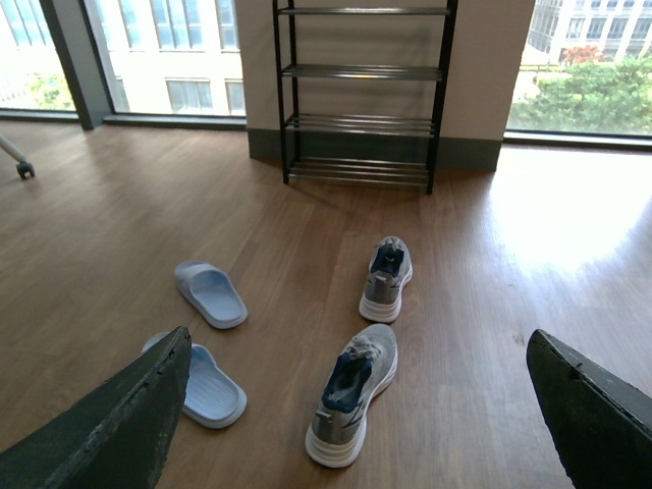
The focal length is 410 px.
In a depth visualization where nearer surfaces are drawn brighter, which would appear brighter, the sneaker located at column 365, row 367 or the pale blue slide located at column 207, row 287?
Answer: the sneaker
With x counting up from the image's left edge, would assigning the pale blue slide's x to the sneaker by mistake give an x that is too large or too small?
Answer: too small
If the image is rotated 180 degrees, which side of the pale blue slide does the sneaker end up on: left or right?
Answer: left
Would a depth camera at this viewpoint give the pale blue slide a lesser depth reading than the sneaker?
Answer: no
